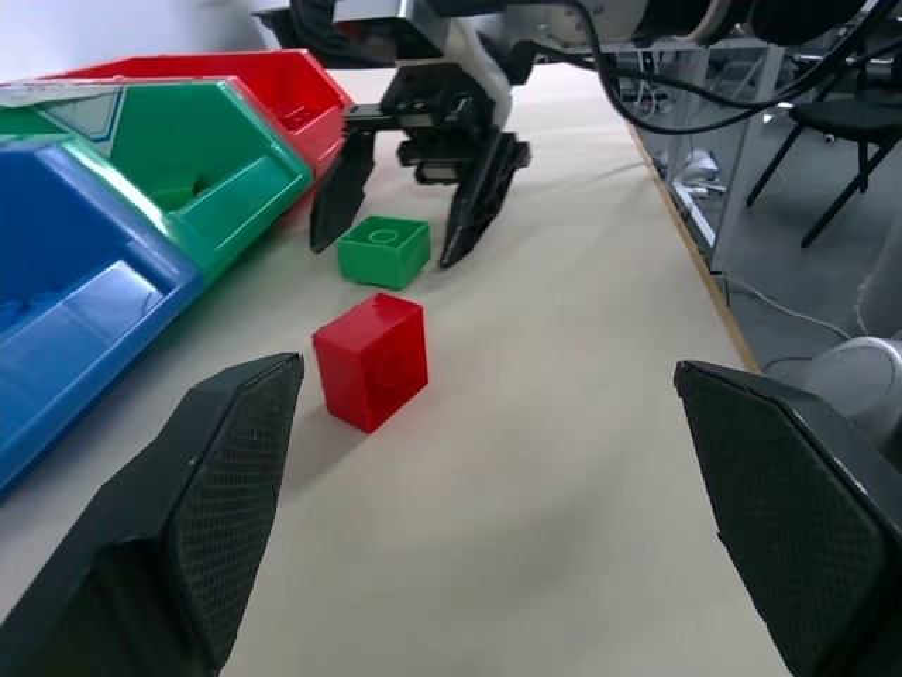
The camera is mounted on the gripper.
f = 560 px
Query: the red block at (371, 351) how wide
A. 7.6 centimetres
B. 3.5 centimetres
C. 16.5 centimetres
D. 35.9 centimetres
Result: B
